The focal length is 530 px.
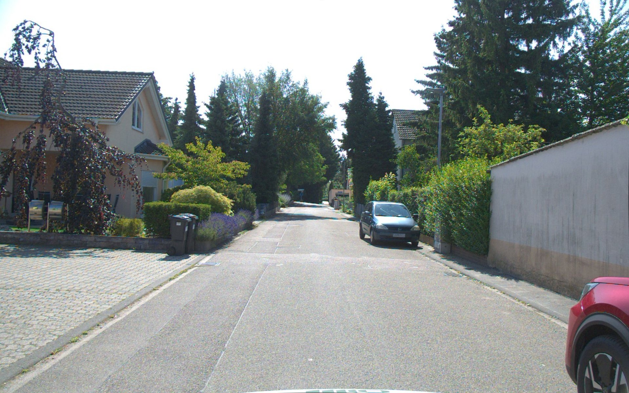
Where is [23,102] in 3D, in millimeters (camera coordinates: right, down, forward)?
(-11780, -3450, 21052)

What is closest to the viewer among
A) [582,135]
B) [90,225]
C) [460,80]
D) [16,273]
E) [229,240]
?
[582,135]

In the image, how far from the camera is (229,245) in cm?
1589

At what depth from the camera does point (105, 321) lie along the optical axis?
6383 mm

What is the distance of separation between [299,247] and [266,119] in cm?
2551

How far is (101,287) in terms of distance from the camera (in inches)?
331

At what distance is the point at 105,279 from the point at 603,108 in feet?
91.9

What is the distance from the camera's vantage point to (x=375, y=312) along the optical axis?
705cm

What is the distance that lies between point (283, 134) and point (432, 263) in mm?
35737

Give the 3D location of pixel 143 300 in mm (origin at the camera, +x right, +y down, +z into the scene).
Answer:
(-2573, 1488, 7725)

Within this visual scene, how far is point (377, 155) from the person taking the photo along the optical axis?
43.2 metres

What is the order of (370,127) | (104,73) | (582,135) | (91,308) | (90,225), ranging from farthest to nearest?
1. (370,127)
2. (104,73)
3. (90,225)
4. (582,135)
5. (91,308)

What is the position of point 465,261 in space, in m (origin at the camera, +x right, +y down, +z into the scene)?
(3.70, 1.64, 13.45)

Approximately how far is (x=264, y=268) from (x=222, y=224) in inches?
172

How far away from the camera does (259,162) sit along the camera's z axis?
129 ft

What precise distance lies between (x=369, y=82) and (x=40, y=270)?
38941 millimetres

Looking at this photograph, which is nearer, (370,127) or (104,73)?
(104,73)

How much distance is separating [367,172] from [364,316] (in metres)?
36.7

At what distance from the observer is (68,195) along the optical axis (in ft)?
47.7

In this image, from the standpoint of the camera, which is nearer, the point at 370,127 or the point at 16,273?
the point at 16,273

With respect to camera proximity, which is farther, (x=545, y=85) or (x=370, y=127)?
(x=370, y=127)

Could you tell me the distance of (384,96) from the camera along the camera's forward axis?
45.4 m

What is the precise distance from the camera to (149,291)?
813 centimetres
